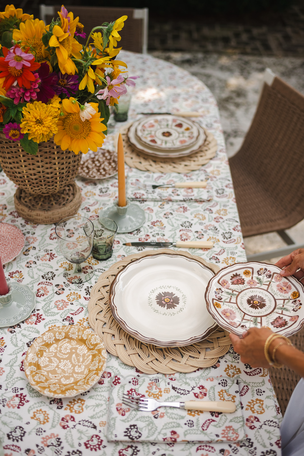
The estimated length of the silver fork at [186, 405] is 22.5 centimeters.
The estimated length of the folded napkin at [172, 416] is 26.1 centimeters.
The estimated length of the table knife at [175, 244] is 23.2 centimeters.
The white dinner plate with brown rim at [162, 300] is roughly 25.8 centimeters across.
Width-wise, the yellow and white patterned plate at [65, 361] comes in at 17.4 centimeters.
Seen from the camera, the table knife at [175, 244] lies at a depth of 135.4 centimeters.
